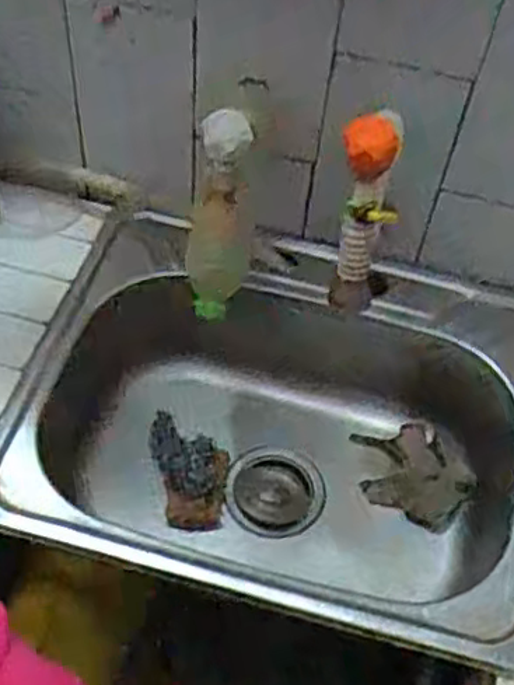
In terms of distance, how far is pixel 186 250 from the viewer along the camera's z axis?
35.42 inches

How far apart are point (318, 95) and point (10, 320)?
38.1 cm

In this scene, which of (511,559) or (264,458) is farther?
(264,458)

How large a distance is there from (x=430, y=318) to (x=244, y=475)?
263 millimetres

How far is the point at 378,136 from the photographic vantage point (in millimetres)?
674

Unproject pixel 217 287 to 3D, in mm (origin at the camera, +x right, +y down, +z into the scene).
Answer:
(-42, -58, 928)

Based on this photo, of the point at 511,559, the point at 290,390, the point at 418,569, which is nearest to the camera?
the point at 511,559

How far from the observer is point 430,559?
87.3 centimetres

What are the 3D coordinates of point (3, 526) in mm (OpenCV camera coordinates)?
(-217, 158, 728)

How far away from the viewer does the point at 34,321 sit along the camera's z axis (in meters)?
0.869

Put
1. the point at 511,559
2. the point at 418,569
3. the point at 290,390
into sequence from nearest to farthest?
the point at 511,559 → the point at 418,569 → the point at 290,390

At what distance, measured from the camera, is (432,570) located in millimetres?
865

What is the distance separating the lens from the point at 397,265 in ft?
2.987

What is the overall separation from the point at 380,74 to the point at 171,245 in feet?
0.893

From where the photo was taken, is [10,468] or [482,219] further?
[482,219]

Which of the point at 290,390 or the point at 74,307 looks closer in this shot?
the point at 74,307

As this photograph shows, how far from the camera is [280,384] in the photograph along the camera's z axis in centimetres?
96.8

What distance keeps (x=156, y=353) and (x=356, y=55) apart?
0.386 m

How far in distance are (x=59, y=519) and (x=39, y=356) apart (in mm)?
172

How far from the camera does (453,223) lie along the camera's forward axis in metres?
0.883

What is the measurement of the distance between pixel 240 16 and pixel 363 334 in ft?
1.141

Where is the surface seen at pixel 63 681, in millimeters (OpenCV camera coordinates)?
(-93, 163, 405)

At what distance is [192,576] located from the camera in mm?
714
